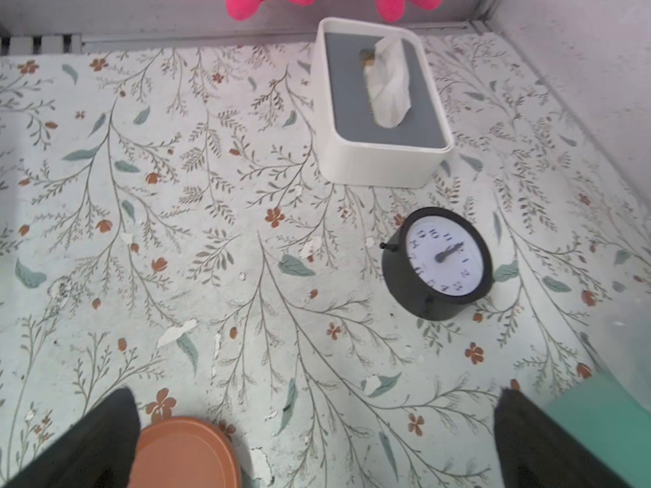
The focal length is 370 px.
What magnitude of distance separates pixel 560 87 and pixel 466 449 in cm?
52.7

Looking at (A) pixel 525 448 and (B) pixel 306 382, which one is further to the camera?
(B) pixel 306 382

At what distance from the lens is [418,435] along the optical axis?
291 mm

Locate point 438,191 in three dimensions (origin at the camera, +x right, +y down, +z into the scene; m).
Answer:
(0.123, -0.056, 0.401)

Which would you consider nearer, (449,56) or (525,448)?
(525,448)

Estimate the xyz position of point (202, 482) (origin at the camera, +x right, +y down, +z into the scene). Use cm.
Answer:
(-7.5, 13.2, 23.3)

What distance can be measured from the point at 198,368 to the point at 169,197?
5.66 inches

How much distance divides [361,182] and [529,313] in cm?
19.7

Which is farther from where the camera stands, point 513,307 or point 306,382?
point 513,307

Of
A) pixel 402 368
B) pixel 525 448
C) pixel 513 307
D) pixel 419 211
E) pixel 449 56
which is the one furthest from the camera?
pixel 449 56

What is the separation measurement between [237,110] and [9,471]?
1.057ft

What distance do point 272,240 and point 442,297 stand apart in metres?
0.151

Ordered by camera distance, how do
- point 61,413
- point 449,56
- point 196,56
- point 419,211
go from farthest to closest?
1. point 449,56
2. point 196,56
3. point 419,211
4. point 61,413

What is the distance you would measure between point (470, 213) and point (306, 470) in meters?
0.277

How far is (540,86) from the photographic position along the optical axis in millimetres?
535

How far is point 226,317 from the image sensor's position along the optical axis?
0.295m

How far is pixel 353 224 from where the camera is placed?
1.175 ft

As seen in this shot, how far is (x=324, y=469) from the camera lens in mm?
268

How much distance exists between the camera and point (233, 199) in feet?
1.117

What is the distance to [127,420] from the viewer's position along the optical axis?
0.311 feet

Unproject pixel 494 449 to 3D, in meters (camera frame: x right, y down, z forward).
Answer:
(0.128, 0.144, 0.299)

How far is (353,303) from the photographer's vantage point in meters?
0.324

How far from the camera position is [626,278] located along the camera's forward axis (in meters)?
0.406
